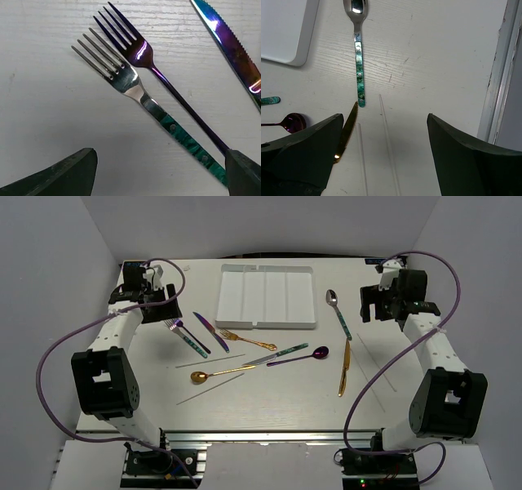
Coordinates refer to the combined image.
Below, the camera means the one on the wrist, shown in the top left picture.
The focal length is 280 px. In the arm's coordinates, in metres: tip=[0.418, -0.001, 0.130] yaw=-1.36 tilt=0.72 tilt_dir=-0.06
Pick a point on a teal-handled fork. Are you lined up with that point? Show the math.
Teal-handled fork: at (125, 83)
Spot straight below the gripper: (137, 119)
Error right in the picture: about -0.010 m
Error up in the picture: about 0.034 m
Picture right, in the arm's axes = (cos(yaw), sin(yaw)) = (cos(-1.36), sin(-1.36)) = (0.209, -0.978)
Picture up, in the arm's axes = (-sin(yaw), cos(yaw)) = (0.978, 0.209)
Move = error right * picture right + error up * picture up = -0.010 * (0.209, -0.978) + 0.034 * (0.978, 0.209) = (0.031, 0.017) m
Goal = tip + move = (0.418, -0.001) + (0.031, 0.017) = (0.449, 0.016) m
Length of the move = sqrt(0.031^2 + 0.017^2) = 0.035 m
Lined up (within 0.02 m)? 0.035 >= 0.02, so no
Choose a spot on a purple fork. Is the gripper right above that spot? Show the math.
Purple fork: at (139, 54)
Spot straight below the gripper: (137, 119)
Error right in the picture: about 0.002 m
Error up in the picture: about 0.059 m
Picture right, in the arm's axes = (cos(yaw), sin(yaw)) = (cos(-1.36), sin(-1.36)) = (0.209, -0.978)
Picture up, in the arm's axes = (-sin(yaw), cos(yaw)) = (0.978, 0.209)
Move = error right * picture right + error up * picture up = 0.002 * (0.209, -0.978) + 0.059 * (0.978, 0.209) = (0.058, 0.010) m
Goal = tip + move = (0.418, -0.001) + (0.058, 0.010) = (0.476, 0.009) m
Length of the move = sqrt(0.058^2 + 0.010^2) = 0.059 m
Lined up (within 0.02 m)? 0.059 >= 0.02, so no
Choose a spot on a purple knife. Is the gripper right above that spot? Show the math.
Purple knife: at (245, 68)
Spot straight below the gripper: (137, 119)
Error right in the picture: about 0.104 m
Error up in the picture: about 0.046 m
Picture right, in the arm's axes = (cos(yaw), sin(yaw)) = (cos(-1.36), sin(-1.36)) = (0.209, -0.978)
Picture up, in the arm's axes = (-sin(yaw), cos(yaw)) = (0.978, 0.209)
Move = error right * picture right + error up * picture up = 0.104 * (0.209, -0.978) + 0.046 * (0.978, 0.209) = (0.067, -0.092) m
Goal = tip + move = (0.418, -0.001) + (0.067, -0.092) = (0.485, -0.093) m
Length of the move = sqrt(0.067^2 + (-0.092)^2) = 0.114 m
Lined up (within 0.02 m)? 0.114 >= 0.02, so no
